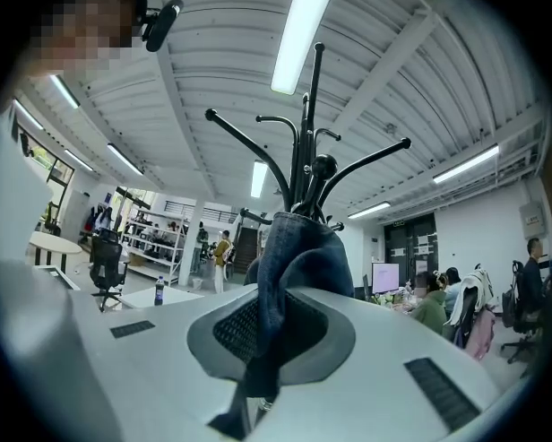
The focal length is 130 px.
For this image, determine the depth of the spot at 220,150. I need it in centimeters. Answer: Approx. 216.9 centimeters
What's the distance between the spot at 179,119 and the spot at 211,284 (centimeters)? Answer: Approx. 422.1 centimeters
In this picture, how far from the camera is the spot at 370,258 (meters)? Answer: Approx. 3.747 meters
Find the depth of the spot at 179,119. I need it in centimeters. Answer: Approx. 132.6 centimeters
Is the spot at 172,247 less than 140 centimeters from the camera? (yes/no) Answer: No
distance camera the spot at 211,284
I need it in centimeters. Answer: Approx. 378.7 centimeters
